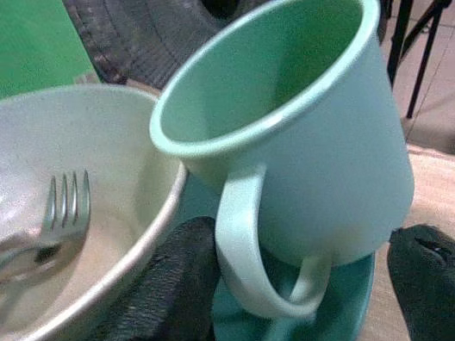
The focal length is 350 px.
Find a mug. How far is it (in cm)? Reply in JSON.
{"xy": [280, 114], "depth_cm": 8.1}
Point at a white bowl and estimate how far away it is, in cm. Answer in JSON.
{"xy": [58, 131], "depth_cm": 17.7}
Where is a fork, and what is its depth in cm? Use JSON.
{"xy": [37, 250], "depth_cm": 16.9}
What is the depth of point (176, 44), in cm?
49.7
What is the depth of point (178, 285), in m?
0.069
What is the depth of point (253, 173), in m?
0.087
